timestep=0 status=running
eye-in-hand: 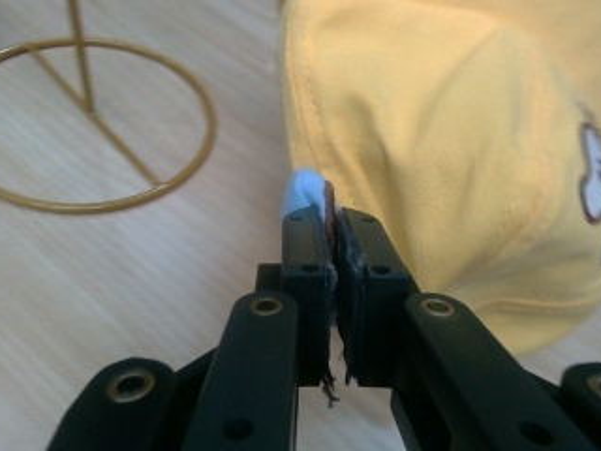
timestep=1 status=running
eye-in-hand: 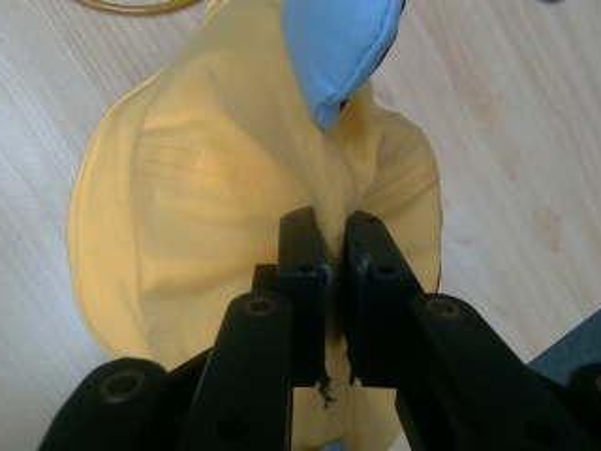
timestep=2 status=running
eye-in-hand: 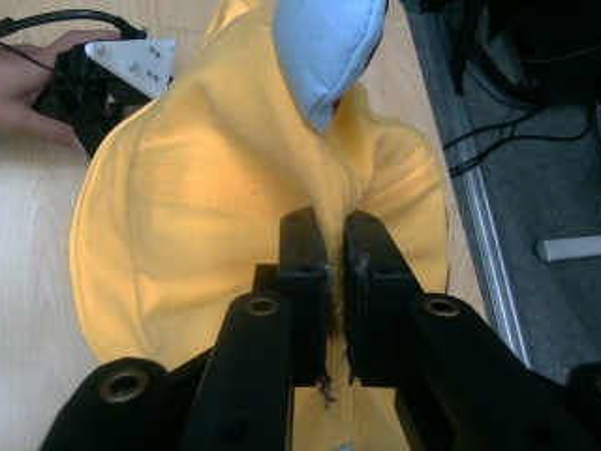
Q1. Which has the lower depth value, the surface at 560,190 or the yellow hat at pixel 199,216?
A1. the yellow hat at pixel 199,216

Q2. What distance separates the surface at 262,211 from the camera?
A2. roughly 12.9 cm

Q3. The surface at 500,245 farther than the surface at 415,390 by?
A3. roughly 128.8 cm

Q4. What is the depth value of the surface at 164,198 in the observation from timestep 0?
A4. roughly 24.1 cm

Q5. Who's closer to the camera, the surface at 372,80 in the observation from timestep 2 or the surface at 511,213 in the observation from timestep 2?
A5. the surface at 372,80 in the observation from timestep 2

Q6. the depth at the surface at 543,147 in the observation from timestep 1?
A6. roughly 32.0 cm

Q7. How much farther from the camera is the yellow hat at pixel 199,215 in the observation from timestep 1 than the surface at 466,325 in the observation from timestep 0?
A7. 6.3 cm

